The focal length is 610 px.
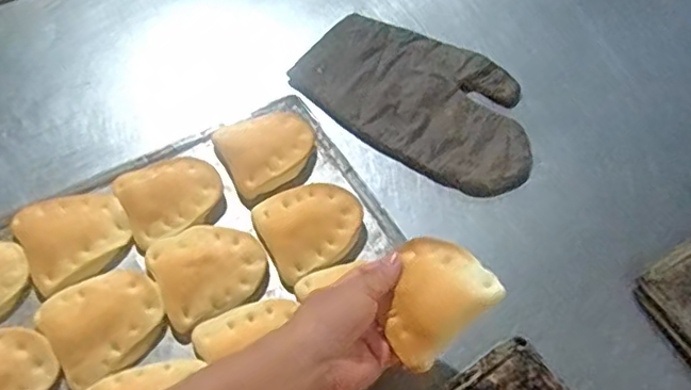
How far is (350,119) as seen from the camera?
710 millimetres

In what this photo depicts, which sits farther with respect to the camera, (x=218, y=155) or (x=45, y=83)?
(x=45, y=83)

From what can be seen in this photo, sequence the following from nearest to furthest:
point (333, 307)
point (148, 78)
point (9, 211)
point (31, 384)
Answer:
point (333, 307), point (31, 384), point (9, 211), point (148, 78)

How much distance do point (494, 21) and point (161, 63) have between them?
432mm

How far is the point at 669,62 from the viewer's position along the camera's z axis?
78.8cm

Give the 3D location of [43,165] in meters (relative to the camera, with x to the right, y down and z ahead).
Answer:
(-0.333, -0.032, 0.682)

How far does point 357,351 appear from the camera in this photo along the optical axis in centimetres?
45.0

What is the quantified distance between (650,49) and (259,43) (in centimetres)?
51.4

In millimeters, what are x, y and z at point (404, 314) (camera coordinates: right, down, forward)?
(45, 93, 474)

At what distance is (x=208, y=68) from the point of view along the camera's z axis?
747 mm

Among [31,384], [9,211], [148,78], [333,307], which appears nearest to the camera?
[333,307]

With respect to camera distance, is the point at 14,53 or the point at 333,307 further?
the point at 14,53

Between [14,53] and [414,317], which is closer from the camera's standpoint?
[414,317]

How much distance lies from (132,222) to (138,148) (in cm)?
10.0

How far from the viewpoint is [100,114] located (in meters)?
0.714

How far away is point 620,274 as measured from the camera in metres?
0.614

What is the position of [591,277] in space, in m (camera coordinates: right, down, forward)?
(0.247, 0.083, 0.612)

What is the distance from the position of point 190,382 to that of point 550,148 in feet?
1.571

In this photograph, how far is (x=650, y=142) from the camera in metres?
0.714

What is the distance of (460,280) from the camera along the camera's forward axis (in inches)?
17.99

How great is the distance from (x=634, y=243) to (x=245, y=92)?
1.520 feet

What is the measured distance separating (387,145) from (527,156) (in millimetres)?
158

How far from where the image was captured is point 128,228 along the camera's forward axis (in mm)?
622
